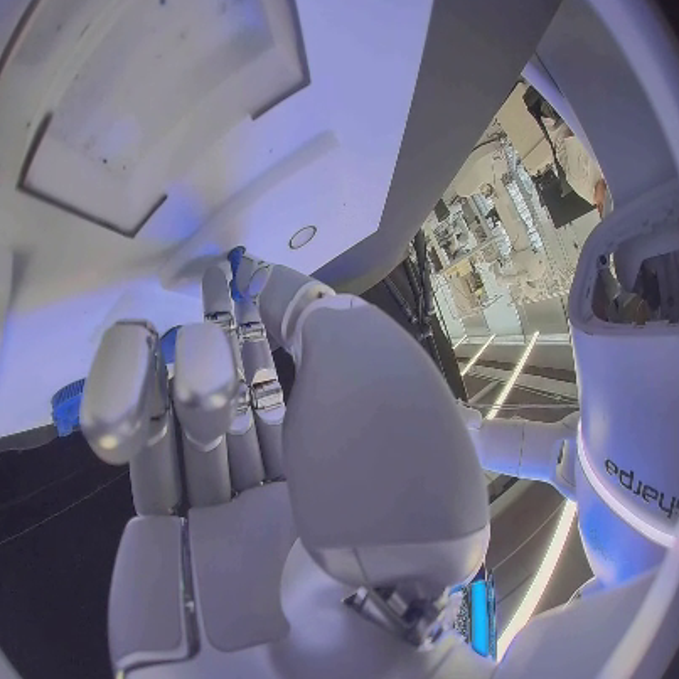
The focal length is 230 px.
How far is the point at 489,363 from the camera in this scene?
3972 mm

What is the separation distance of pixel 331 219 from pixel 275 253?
5.0 cm

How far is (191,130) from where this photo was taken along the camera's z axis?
0.040 metres

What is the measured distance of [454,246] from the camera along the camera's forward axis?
301.0 centimetres

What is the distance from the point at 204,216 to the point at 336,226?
0.120m

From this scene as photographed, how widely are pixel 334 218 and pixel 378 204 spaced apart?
5.5 centimetres

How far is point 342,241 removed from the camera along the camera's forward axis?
0.226 m

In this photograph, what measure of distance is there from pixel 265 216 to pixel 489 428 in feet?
1.614

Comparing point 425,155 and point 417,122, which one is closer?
point 417,122

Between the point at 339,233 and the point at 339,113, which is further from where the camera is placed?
the point at 339,233

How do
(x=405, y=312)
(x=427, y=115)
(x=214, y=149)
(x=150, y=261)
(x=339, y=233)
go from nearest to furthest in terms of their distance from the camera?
(x=214, y=149), (x=150, y=261), (x=427, y=115), (x=339, y=233), (x=405, y=312)

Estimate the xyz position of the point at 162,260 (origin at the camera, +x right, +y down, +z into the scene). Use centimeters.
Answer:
(-8.7, -3.3, 8.8)

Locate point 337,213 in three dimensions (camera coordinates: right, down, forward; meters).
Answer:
(0.000, -0.078, 0.166)

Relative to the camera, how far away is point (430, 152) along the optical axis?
0.527 ft

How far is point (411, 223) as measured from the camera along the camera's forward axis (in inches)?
12.75

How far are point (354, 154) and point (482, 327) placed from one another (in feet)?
15.510

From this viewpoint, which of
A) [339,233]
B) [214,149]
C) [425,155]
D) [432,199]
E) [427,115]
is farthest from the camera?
[432,199]

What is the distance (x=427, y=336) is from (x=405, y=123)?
63.3 cm

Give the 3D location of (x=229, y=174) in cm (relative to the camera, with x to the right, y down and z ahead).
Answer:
(-4.3, -5.5, 7.6)

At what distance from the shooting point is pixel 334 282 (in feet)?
1.174

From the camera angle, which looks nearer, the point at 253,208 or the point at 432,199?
the point at 253,208

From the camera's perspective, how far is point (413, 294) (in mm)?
736

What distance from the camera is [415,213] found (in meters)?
0.286
